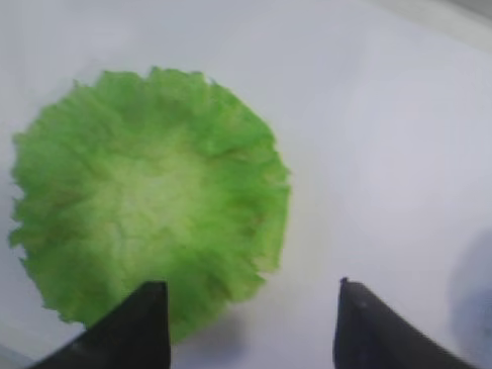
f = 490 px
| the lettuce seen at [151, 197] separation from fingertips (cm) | 10.1 |
